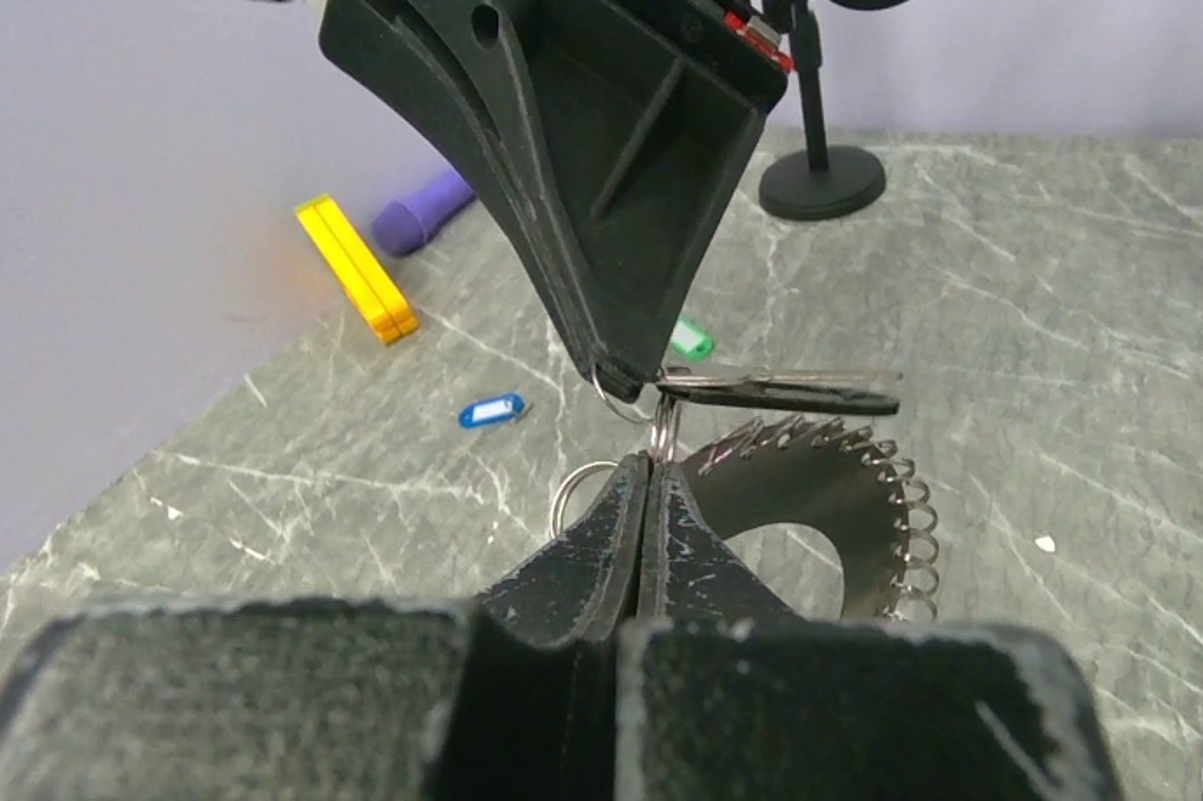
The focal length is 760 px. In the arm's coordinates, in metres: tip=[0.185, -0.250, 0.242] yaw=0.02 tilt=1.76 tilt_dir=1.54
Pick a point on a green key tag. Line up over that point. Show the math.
Green key tag: at (700, 341)
Going straight down, the gripper lands: below the picture
Offset right in the picture ≈ -0.034 m
Offset up in the picture ≈ 0.333 m
Picture right, in the arm's axes = (cos(yaw), sin(yaw)) = (cos(0.02), sin(0.02)) = (1.000, 0.020)
Picture up, in the arm's axes = (-sin(yaw), cos(yaw)) = (-0.020, 1.000)
Move = offset right × picture right + offset up × picture up = -0.034 × (1.000, 0.020) + 0.333 × (-0.020, 1.000) = (-0.041, 0.332) m
Goal = tip + move = (0.185, -0.250) + (-0.041, 0.332) = (0.144, 0.082) m
Distance to move = √((-0.041)² + 0.332²) = 0.335 m
Lined up already (within 0.02 m)? 0.335 ≥ 0.02, so no
